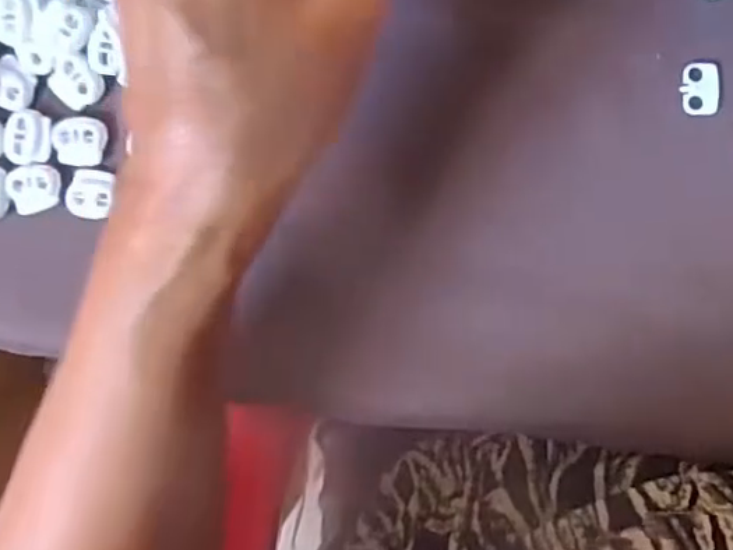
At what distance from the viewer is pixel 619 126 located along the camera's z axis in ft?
0.89

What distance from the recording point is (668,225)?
275mm

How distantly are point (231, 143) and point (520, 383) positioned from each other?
0.15m

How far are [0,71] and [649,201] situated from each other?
0.858 feet

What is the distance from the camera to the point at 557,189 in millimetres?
282

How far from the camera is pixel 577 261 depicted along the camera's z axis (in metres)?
0.28

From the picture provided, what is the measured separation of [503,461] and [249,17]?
0.23m

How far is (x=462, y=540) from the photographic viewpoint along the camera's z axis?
32.1 cm

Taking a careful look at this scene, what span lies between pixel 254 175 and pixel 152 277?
1.54 inches

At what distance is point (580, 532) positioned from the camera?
0.28m

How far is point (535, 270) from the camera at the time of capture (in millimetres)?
288

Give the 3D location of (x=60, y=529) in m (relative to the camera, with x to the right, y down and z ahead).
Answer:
(-0.091, 0.074, 0.261)

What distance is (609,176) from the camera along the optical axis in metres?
0.28

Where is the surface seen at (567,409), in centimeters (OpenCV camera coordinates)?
(7.5, 4.8, 29.3)

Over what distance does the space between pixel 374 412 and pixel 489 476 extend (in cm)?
7.5

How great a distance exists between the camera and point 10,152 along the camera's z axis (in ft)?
1.07

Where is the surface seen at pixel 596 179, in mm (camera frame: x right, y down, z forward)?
(85, -36, 278)

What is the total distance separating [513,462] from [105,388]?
17.5 cm
